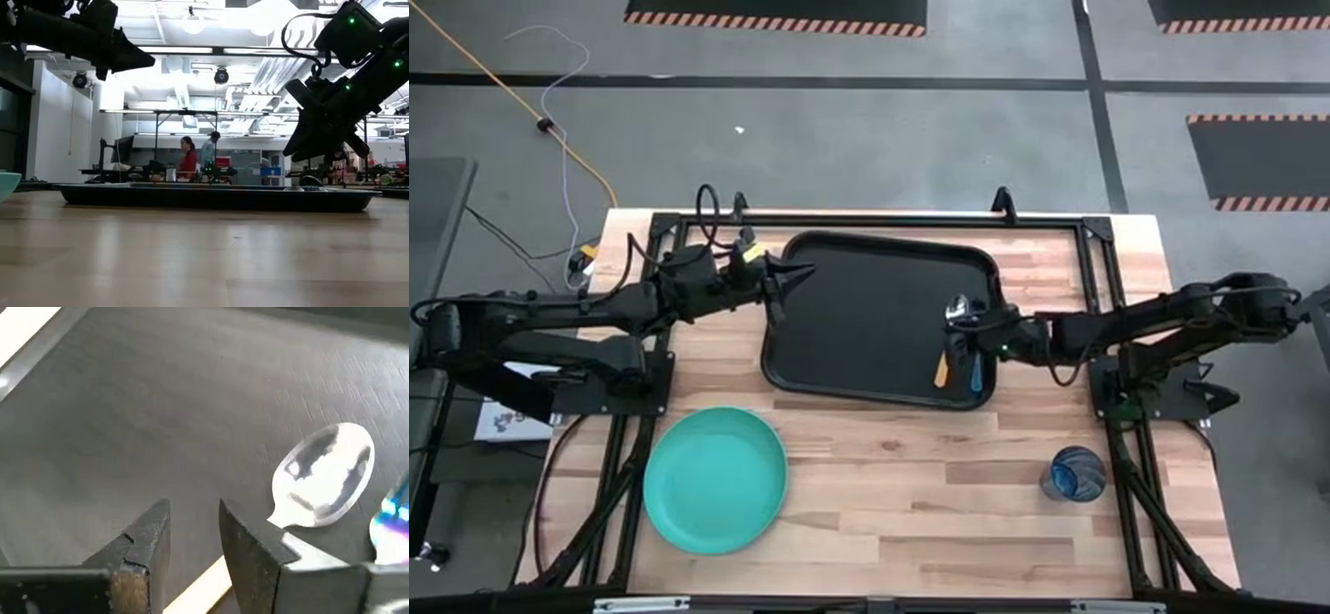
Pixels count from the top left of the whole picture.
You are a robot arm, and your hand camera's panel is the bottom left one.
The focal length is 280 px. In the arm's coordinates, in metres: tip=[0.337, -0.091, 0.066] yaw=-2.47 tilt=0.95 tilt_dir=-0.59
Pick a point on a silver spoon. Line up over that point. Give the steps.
Silver spoon: at (324, 473)
Spot straight below the gripper: (238, 547)
Gap right in the image ≈ 0.056 m
Gap up in the image ≈ 0.036 m
Image right, in the arm's axes = (cos(yaw), sin(yaw)) = (cos(-2.47), sin(-2.47)) = (-0.783, -0.622)
Image up, in the arm's axes = (-sin(yaw), cos(yaw)) = (0.622, -0.783)
Move = gap right · image right + gap up · image up = 0.056 · (-0.783, -0.622) + 0.036 · (0.622, -0.783) = (-0.021, -0.063) m
Target = tip + move = (0.337, -0.091) + (-0.021, -0.063) = (0.316, -0.154) m
Distance to move = √((-0.021)² + (-0.063)²) = 0.066 m
Lined up before the move (within 0.02 m)? 0.066 ≥ 0.02, so no
